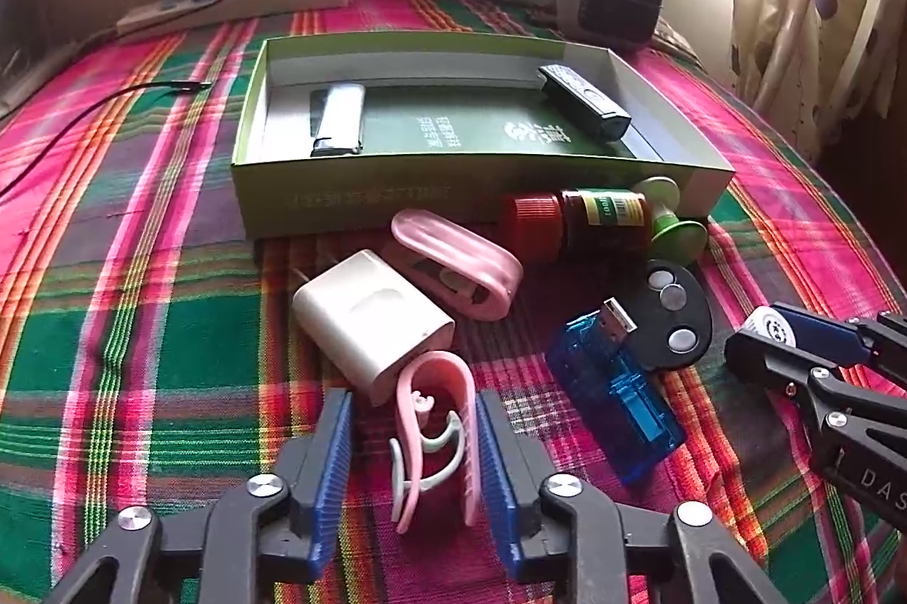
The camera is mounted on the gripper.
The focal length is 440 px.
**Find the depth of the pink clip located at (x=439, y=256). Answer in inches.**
5 inches

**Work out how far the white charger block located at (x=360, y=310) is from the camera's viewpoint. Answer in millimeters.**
127 millimeters

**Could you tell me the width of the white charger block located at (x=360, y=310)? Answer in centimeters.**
3 centimeters

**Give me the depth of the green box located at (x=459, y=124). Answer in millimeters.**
230 millimeters

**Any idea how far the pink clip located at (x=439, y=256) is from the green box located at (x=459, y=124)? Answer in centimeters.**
12 centimeters

